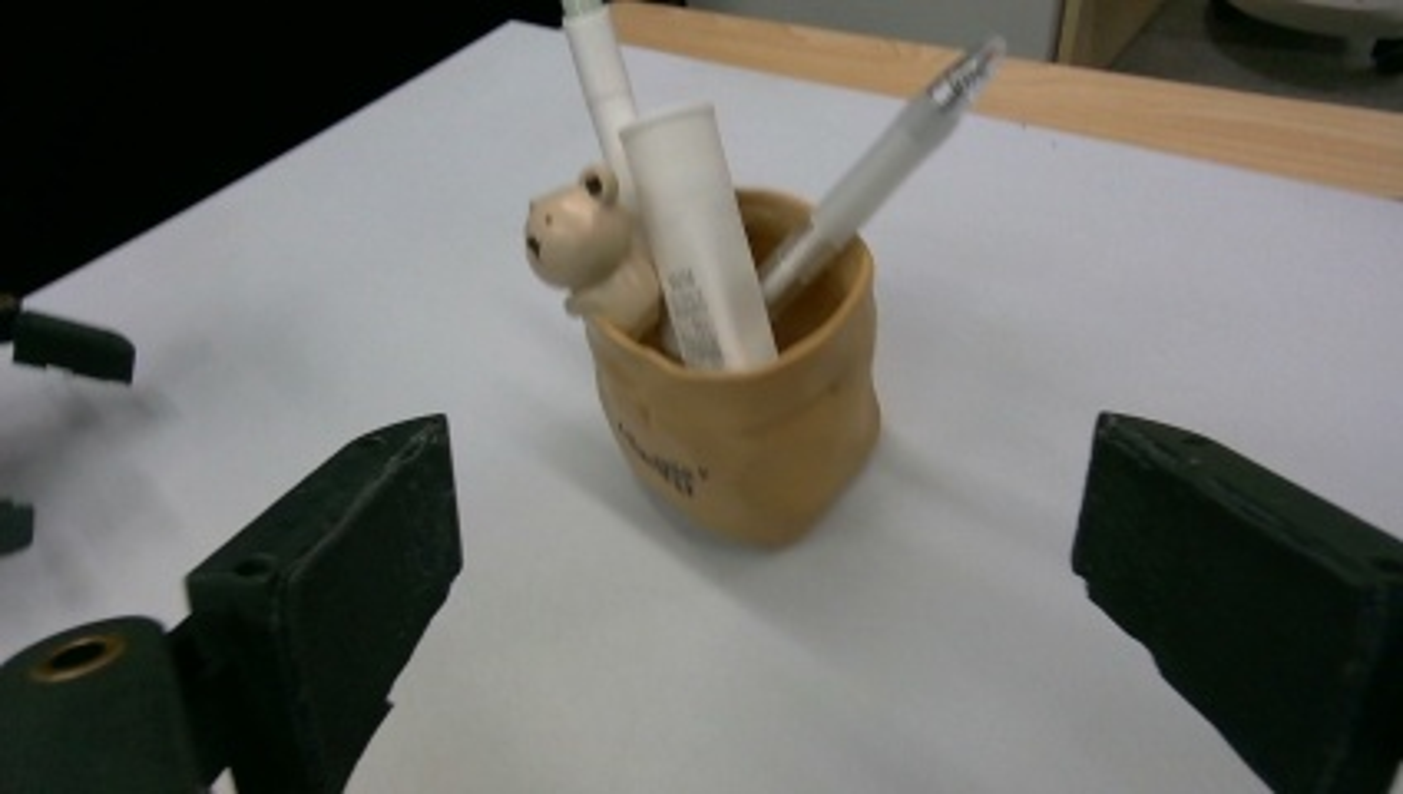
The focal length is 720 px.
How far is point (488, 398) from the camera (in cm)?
28.1
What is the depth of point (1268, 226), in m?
0.26
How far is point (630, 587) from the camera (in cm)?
21.5
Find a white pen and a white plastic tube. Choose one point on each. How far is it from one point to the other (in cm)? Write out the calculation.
White pen: pixel (928, 120), depth ~ 14.8 cm
White plastic tube: pixel (689, 206), depth ~ 16.9 cm
Difference across the image ~ 5.1 cm
Depth difference = 16.9 - 14.8 = 2.1 cm
Distance = sqrt(difference across the image**2 + depth difference**2) = sqrt(5.1**2 + 2.1**2) = 5.5 cm
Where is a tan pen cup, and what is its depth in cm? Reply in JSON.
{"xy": [746, 444], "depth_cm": 17.4}
